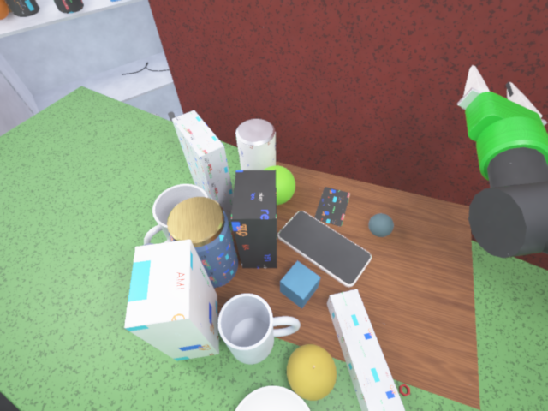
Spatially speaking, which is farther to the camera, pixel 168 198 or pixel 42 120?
pixel 42 120

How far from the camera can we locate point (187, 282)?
31.5 cm

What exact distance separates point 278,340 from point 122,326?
0.795 ft

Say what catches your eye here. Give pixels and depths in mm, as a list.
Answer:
- ball [381,225]: 523 mm
- jar [205,236]: 383 mm
- card [332,206]: 595 mm
- can [256,145]: 549 mm

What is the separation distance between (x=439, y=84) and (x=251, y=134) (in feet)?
1.552

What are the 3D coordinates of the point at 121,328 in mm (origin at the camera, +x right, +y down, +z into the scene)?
(-236, 190, 466)

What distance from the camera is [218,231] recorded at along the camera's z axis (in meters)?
0.393

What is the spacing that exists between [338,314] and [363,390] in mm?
95

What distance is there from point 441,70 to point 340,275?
1.728 feet

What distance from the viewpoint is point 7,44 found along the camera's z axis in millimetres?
1104

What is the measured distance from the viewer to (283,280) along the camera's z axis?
461mm

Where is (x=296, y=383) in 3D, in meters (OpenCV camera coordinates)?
(0.028, 0.222, 0.376)

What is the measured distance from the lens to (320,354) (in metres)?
0.390

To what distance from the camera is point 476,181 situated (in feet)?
2.729

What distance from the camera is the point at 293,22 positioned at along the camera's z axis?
768 mm

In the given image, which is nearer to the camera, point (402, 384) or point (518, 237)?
point (518, 237)

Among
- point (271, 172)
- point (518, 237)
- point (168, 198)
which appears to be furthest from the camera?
point (168, 198)

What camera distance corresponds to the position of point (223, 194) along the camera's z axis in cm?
50.9
